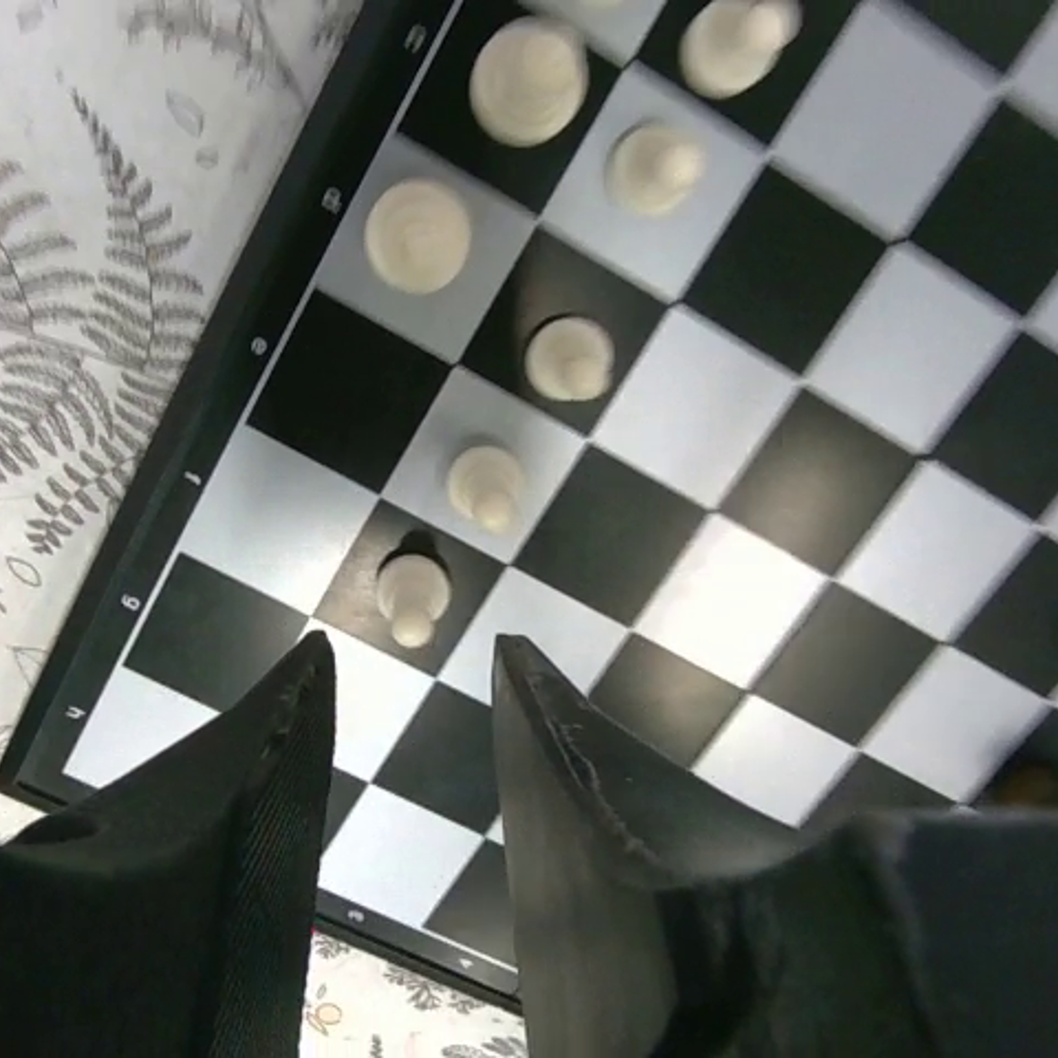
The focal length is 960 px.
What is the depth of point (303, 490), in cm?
19.9
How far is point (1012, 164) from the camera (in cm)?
18.0
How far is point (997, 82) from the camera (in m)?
0.175
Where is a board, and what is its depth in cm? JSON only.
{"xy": [973, 318], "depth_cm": 18.9}
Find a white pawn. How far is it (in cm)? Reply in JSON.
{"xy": [655, 164], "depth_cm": 17.3}
